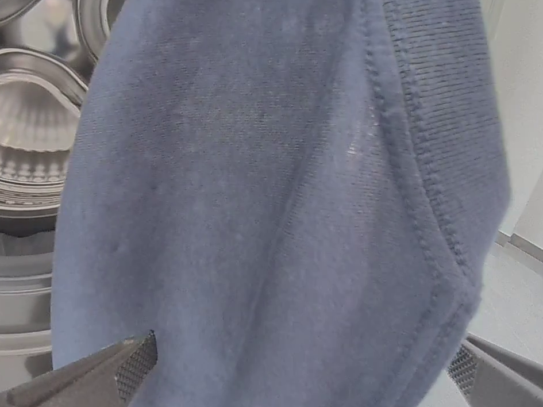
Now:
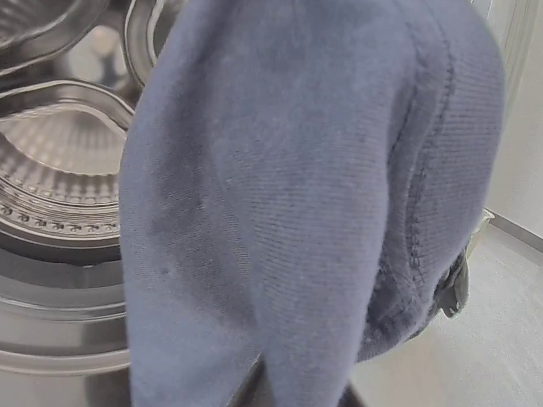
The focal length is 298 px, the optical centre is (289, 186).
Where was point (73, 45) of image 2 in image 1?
[26, 11]
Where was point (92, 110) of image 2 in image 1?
[42, 81]
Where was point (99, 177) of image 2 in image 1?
[49, 154]
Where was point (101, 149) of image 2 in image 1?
[51, 127]
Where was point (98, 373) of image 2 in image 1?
[36, 353]
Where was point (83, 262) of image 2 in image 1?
[19, 233]
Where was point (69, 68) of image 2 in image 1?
[20, 36]
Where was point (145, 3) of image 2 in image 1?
out of view
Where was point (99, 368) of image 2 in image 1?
[36, 347]
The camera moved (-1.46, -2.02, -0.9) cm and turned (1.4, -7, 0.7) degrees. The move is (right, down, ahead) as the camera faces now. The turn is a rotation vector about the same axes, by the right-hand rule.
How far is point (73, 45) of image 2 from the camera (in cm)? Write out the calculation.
Match in image 1: (26, 11)
Lens distortion: too large to triangulate
Depth by eye ≈ 31.9 cm
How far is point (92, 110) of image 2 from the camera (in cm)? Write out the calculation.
Match in image 1: (42, 81)
Lens distortion: too large to triangulate
Depth by eye ≈ 37.1 cm
